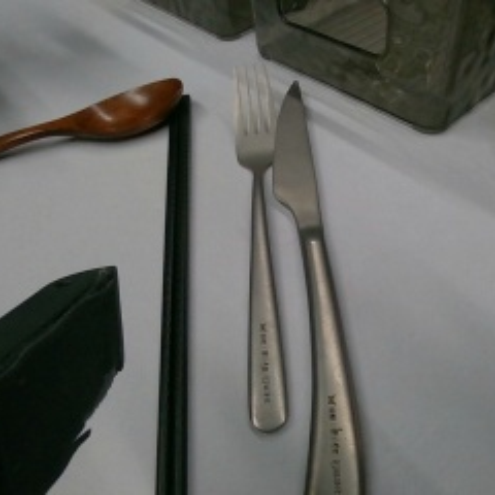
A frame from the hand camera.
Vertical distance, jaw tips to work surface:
5.5 cm
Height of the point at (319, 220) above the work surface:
0.0 cm
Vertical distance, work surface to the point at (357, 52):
2.8 cm
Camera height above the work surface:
14.7 cm
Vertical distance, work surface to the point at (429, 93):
2.1 cm
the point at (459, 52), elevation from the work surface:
4.0 cm
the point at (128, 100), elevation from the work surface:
1.5 cm
